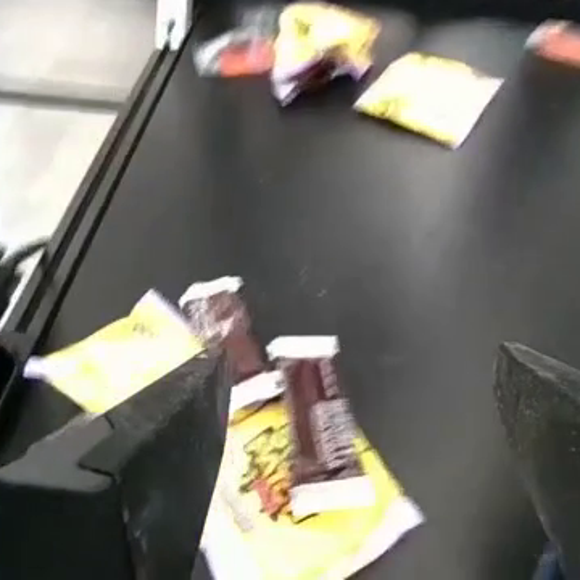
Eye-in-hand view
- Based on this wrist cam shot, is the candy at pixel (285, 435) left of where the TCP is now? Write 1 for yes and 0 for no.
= 1
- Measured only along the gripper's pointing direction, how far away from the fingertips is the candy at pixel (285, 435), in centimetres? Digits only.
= 8.3
